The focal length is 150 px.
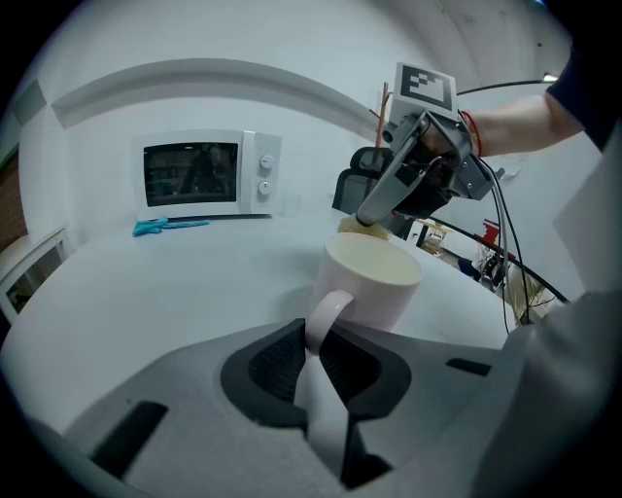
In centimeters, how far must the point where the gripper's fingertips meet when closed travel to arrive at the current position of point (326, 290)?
2.1

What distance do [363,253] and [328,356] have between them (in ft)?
0.268

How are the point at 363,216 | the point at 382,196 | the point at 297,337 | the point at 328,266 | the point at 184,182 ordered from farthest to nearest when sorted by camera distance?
the point at 184,182
the point at 363,216
the point at 382,196
the point at 328,266
the point at 297,337

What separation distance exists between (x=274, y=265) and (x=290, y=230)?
6.98 inches

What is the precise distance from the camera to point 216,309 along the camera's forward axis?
140mm

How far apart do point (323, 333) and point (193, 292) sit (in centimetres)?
16.7

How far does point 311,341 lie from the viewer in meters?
0.089

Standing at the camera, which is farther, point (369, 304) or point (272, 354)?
point (369, 304)

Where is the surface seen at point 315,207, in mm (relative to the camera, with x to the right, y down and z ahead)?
(31, -211, 753)

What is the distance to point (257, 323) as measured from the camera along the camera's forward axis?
5.39 inches

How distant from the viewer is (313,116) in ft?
2.377

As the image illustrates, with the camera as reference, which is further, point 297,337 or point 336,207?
point 336,207

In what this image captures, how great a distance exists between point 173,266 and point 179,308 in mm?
99

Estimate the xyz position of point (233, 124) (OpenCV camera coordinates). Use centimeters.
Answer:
(-39.7, -65.0, 58.2)

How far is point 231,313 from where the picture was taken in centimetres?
14.0

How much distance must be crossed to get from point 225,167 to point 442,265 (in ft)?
2.180

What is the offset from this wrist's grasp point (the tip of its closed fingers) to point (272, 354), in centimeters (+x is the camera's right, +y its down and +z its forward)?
(-2.7, 0.2, -4.5)

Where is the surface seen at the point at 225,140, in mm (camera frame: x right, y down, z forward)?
(-218, -280, 302)

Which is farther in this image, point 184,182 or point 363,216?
point 184,182

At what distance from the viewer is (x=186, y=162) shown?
282 millimetres

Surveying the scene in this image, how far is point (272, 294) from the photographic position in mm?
179

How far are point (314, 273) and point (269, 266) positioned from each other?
0.243ft

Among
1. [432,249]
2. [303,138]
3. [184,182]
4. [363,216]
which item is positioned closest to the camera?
[363,216]

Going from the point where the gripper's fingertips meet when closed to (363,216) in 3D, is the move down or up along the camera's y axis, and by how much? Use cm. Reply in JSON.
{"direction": "up", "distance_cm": 8.8}

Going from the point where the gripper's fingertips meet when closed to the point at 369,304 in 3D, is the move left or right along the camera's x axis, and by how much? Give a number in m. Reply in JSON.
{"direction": "right", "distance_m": 0.036}

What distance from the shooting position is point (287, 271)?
0.743ft

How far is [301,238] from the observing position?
0.355 metres
